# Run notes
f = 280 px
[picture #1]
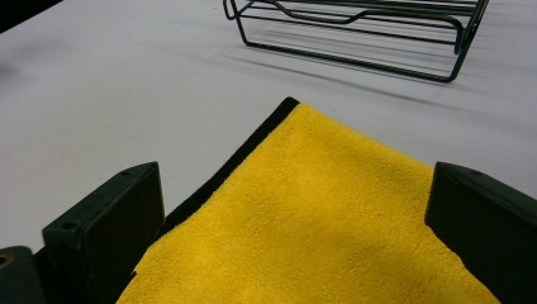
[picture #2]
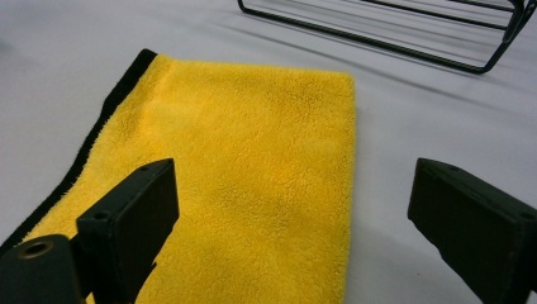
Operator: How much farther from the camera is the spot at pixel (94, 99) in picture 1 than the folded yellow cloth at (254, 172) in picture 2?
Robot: 15.2 centimetres.
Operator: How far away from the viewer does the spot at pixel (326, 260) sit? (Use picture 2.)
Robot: 11.2 centimetres.
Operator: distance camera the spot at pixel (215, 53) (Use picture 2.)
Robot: 22.2 centimetres.
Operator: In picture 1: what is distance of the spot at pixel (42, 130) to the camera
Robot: 27.4 centimetres.
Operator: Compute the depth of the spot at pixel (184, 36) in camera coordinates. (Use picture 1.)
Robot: 34.0 centimetres.
